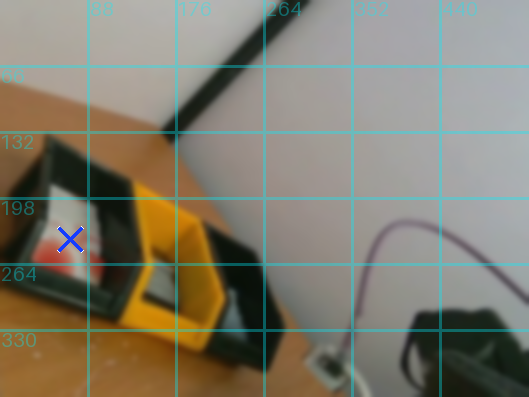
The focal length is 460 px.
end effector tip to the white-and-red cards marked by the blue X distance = 42.3 centimetres.
